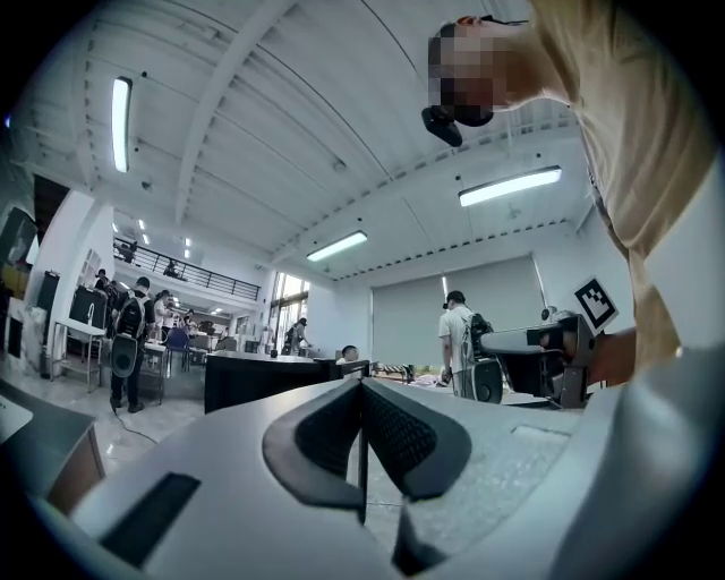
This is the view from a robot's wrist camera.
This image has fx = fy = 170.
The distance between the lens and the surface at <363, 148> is 4.6 feet.
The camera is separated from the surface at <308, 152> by 4.6 feet.
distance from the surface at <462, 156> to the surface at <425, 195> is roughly 2.2 feet
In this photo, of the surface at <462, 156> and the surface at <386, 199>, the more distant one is the surface at <386, 199>.
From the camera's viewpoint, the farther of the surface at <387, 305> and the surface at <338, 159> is the surface at <387, 305>.
